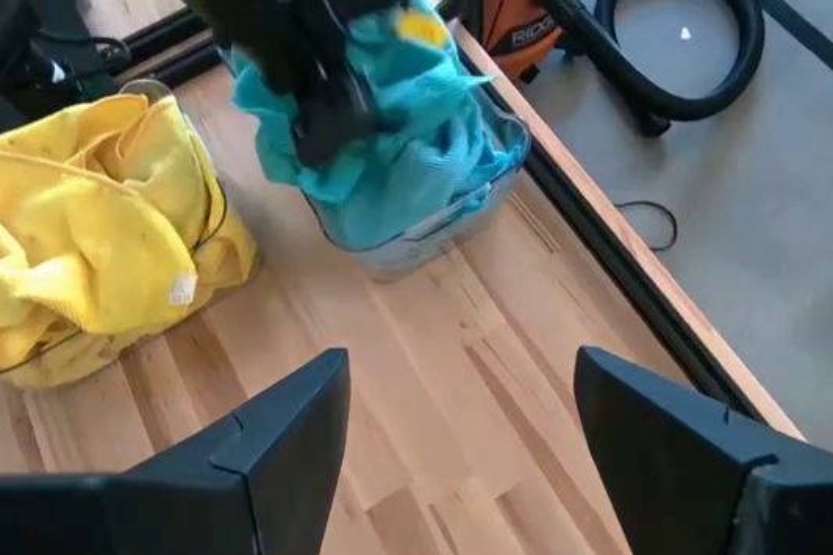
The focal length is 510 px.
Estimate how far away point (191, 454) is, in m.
0.061
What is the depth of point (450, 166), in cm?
35.5
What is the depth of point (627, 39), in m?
1.552
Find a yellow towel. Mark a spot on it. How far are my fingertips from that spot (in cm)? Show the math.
Where the fingertips would meet: at (470, 368), depth ≈ 10.9 cm
Yellow towel: at (80, 239), depth ≈ 36.8 cm
Ahead = object depth - fingertip depth = 36.8 - 10.9 = 25.9 cm
Right of the fingertips ≈ -26.0 cm
Down from the fingertips ≈ -4.9 cm
Total distance = sqrt(ahead^2 + right^2 + down^2) = sqrt(25.9^2 + (-26.0)^2 + (-4.9)^2) = 37.0 cm
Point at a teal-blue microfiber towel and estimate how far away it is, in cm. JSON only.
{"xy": [403, 171], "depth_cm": 36.1}
